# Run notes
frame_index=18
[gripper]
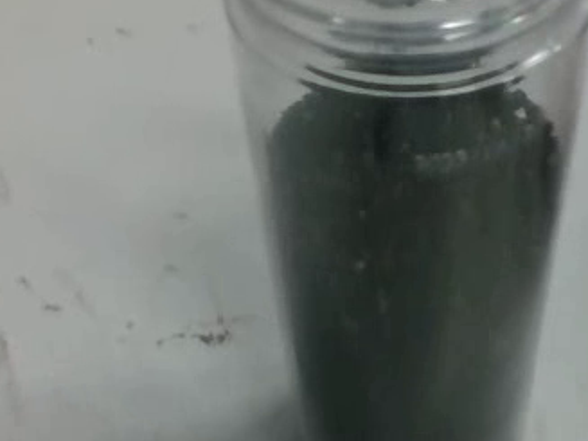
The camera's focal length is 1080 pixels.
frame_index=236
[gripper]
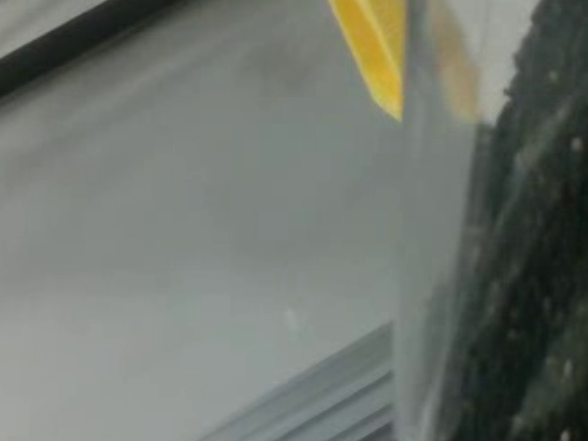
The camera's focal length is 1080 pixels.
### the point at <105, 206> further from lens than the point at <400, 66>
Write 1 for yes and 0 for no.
1

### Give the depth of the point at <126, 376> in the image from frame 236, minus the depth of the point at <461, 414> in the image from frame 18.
33.8 inches

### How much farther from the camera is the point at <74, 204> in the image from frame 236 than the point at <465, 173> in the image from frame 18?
47.4 inches

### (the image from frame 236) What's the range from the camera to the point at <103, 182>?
55.5 inches

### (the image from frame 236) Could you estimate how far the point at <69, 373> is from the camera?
44.5 inches

